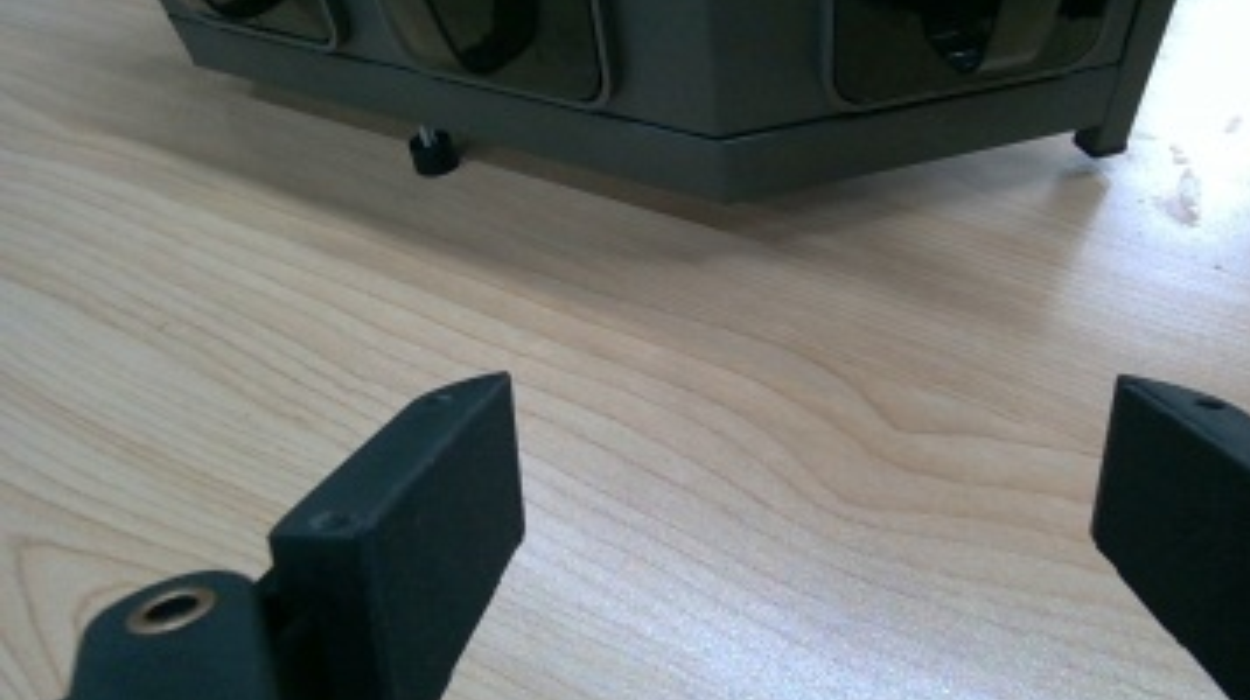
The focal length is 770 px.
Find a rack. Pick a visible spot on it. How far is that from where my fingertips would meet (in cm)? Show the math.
Where the fingertips would meet: pixel (802, 419), depth ≈ 11.2 cm
Rack: pixel (702, 75), depth ≈ 18.1 cm
Forward = object depth − fingertip depth = 18.1 − 11.2 = 6.9 cm
Right of the fingertips ≈ -1.8 cm
Down from the fingertips ≈ -7.8 cm
Distance = √(forward² + right² + down²) = √(6.9² + (-1.8)² + (-7.8)²) = 10.6 cm
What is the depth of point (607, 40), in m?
0.187
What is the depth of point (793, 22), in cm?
17.9
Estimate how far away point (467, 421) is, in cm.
8.3
